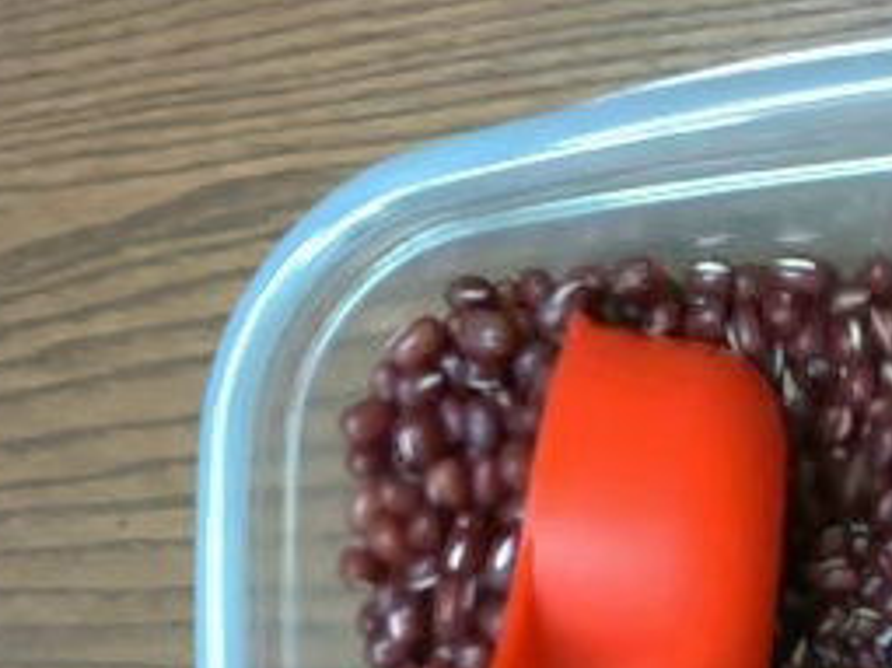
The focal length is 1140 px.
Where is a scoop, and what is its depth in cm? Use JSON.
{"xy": [641, 610], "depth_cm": 13.2}
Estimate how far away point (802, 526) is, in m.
0.162
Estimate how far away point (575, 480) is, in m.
0.134
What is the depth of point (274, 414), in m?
0.149
